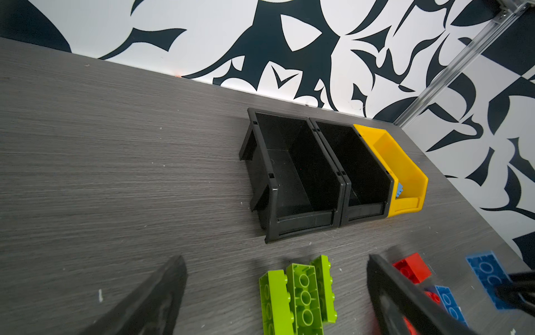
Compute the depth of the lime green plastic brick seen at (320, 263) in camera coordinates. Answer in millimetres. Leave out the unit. 234
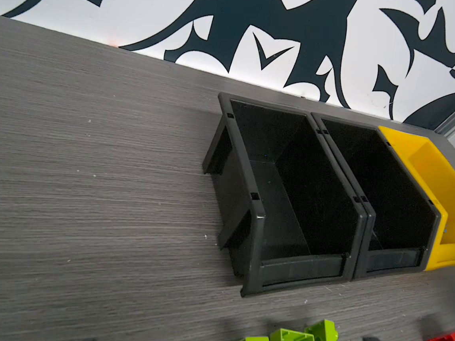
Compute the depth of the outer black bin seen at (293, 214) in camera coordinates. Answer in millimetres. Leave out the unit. 327
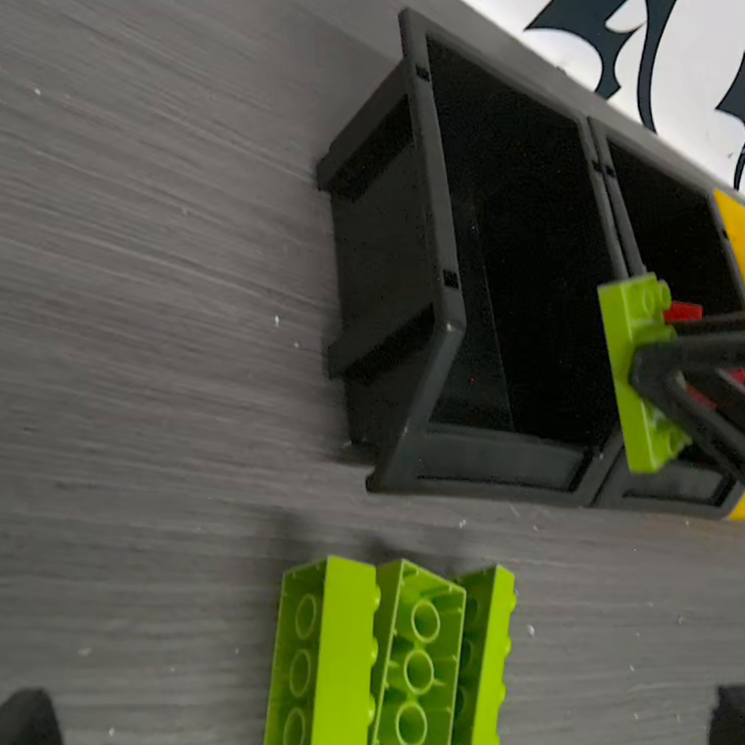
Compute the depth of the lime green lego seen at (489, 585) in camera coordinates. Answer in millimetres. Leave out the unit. 255
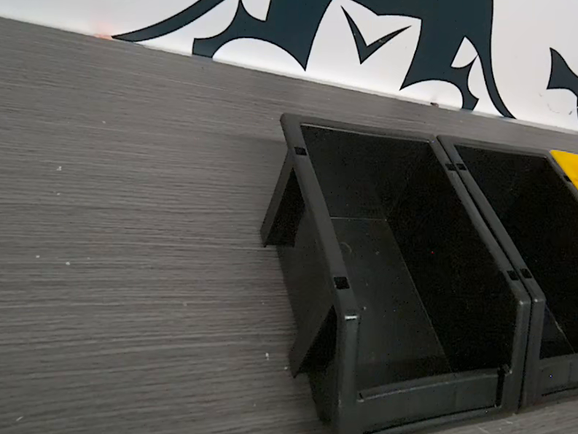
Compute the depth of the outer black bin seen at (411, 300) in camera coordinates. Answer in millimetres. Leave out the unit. 355
